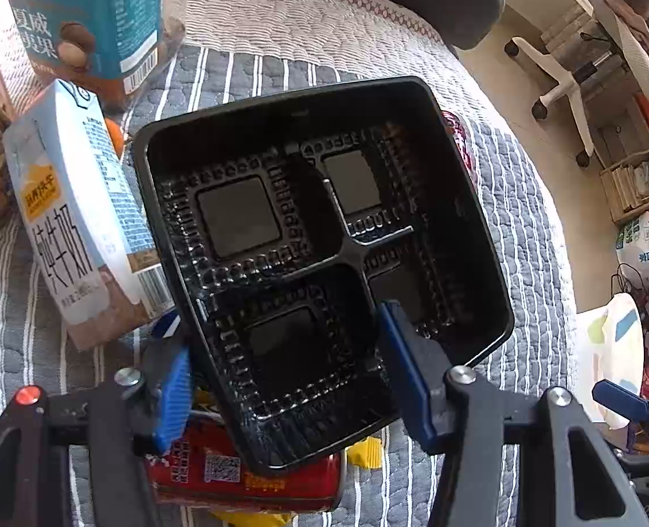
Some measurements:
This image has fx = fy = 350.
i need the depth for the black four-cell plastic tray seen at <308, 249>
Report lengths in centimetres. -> about 11.9 cm
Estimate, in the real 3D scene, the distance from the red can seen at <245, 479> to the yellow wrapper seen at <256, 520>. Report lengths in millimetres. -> about 60 mm
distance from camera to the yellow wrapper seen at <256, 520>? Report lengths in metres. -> about 0.146 m
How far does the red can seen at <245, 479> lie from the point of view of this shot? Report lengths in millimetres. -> about 116 mm
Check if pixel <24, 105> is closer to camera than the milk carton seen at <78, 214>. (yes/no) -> no
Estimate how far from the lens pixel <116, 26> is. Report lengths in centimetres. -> about 11.2 cm
